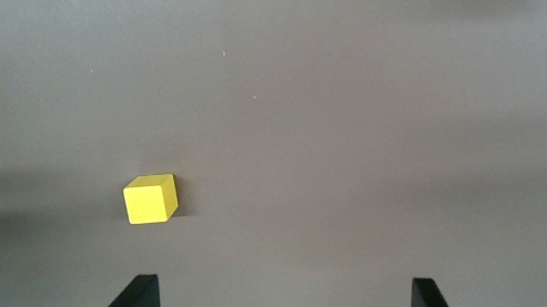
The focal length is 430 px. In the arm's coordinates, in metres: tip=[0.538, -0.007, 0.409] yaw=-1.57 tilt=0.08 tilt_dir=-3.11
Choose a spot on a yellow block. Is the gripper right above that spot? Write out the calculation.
Yellow block: pixel (151, 194)
Spot straight below the gripper: (305, 116)
Offset right in the image ≈ -0.194 m
Offset up in the image ≈ -0.090 m
Image right, in the arm's axes = (cos(yaw), sin(yaw)) = (cos(-1.57), sin(-1.57)) = (0.001, -1.000)
Image up, in the arm's axes = (-sin(yaw), cos(yaw)) = (1.000, 0.001)
Move = offset right · image right + offset up · image up = -0.194 · (0.001, -1.000) + (-0.090) · (1.000, 0.001) = (-0.090, 0.194) m
Goal = tip + move = (0.538, -0.007) + (-0.090, 0.194) = (0.448, 0.187) m
Length of the move = √((-0.090)² + 0.194²) = 0.214 m
Lined up (within 0.02 m)? 0.214 ≥ 0.02, so no
